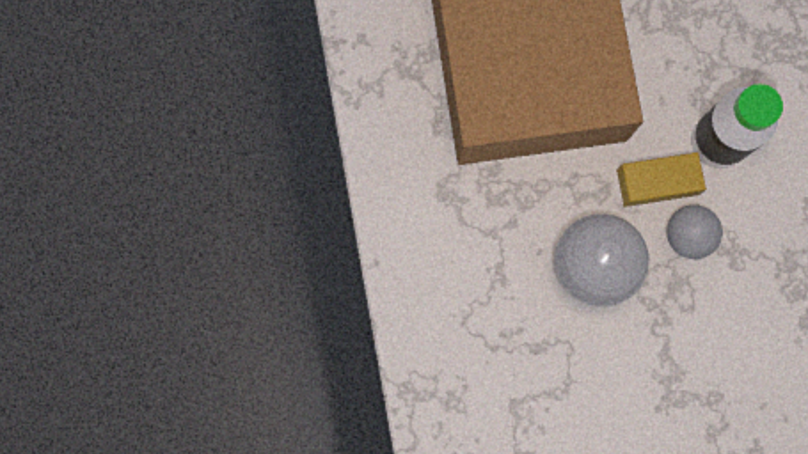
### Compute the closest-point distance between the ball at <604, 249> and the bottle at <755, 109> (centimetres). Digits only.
8.1

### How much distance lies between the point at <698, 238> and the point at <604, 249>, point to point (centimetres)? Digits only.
7.8

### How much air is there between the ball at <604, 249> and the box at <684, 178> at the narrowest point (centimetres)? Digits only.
1.7

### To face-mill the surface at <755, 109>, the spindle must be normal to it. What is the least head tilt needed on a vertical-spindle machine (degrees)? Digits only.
0

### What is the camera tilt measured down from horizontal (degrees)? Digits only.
81

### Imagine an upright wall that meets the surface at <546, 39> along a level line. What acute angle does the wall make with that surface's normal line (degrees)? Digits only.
0

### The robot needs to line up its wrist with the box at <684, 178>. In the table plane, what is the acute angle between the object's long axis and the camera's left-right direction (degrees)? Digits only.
9

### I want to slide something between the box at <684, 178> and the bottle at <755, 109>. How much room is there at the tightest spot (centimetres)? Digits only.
0.4

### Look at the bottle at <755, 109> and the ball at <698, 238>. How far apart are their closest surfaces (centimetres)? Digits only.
3.6

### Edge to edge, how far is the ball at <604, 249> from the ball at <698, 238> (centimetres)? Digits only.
2.2

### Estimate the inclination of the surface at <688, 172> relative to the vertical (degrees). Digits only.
90

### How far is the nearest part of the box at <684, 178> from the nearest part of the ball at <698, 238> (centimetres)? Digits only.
0.9

